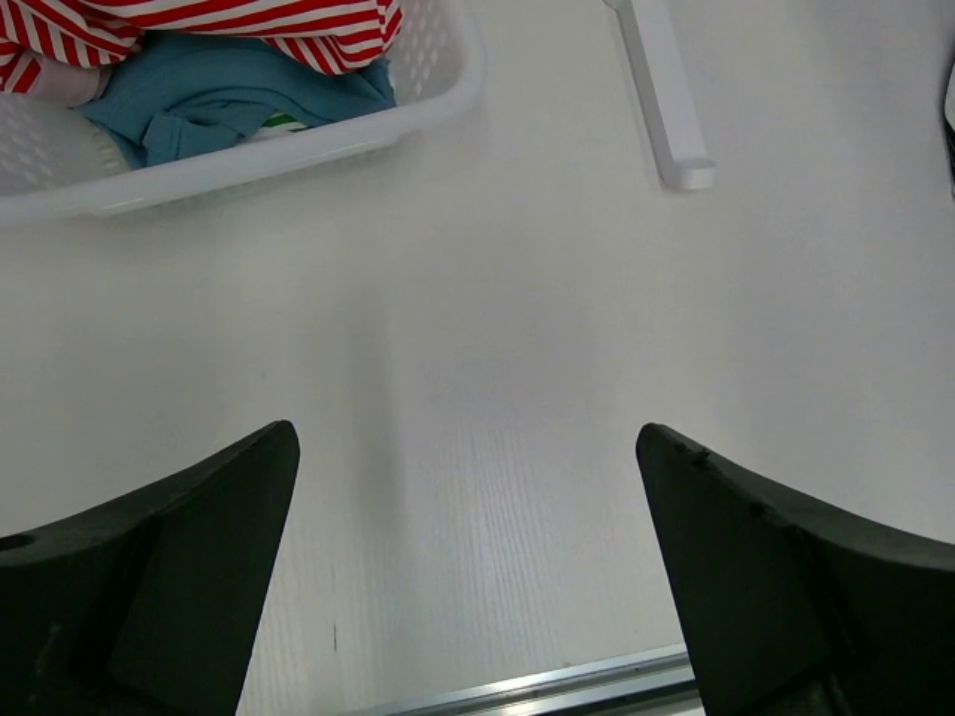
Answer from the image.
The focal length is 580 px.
Q: What is the projected distance from the fingertips to the blue garment located at (197, 93) along the approach direction? No need to be exact. Answer in a sentence.
A: Along the gripper's pointing direction, the blue garment located at (197, 93) lies ahead of the fingertips by 23cm.
Q: After a 8.6cm push forward along its pointing axis, is the end effector still shy of the white basket located at (61, 167)? Reply YES or NO.
A: YES
Q: Does aligning the hand with the white basket located at (61, 167) involve moving right? Reply YES or NO.
A: NO
Q: Estimate the left/right move needed to align the gripper with the blue garment located at (197, 93). No need to be exact. Answer in a sentence.
A: Lining my fingers up with the blue garment located at (197, 93) takes a sideways move of 15cm to the left.
